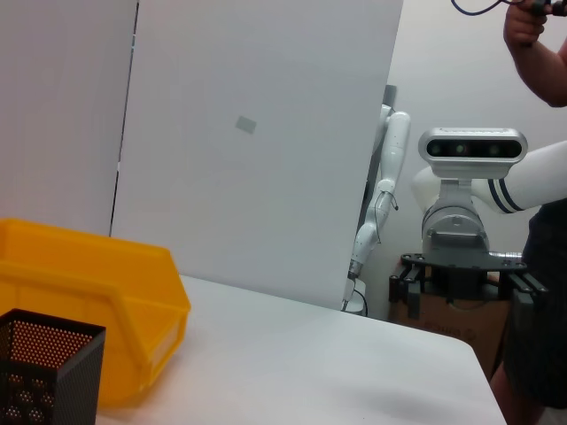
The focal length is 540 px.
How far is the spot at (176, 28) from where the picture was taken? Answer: About 83.7 cm
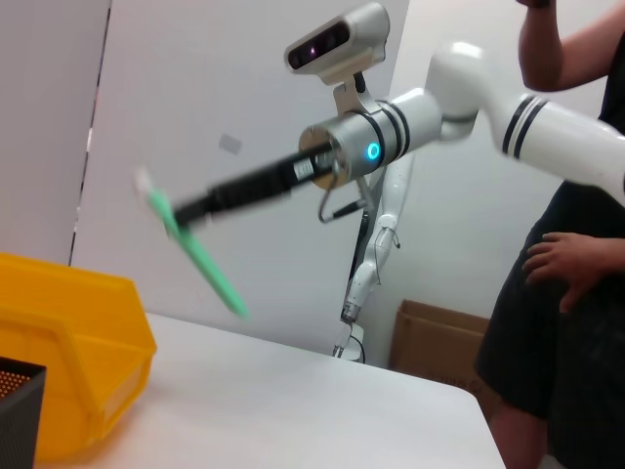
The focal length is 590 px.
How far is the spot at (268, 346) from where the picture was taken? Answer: About 81.1 cm
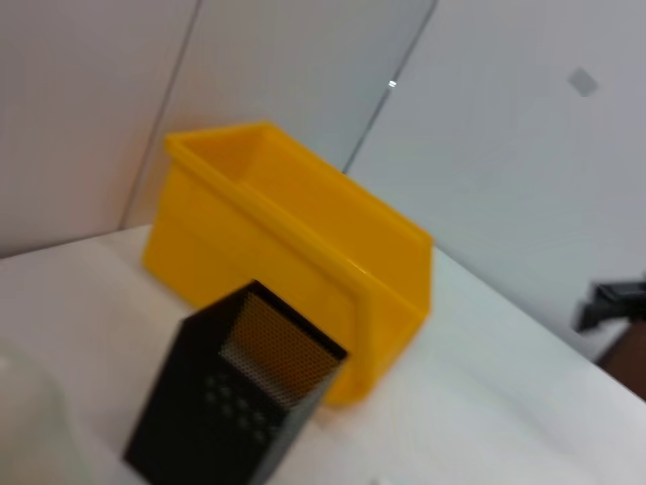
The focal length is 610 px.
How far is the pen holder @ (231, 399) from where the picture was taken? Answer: About 30.3 cm
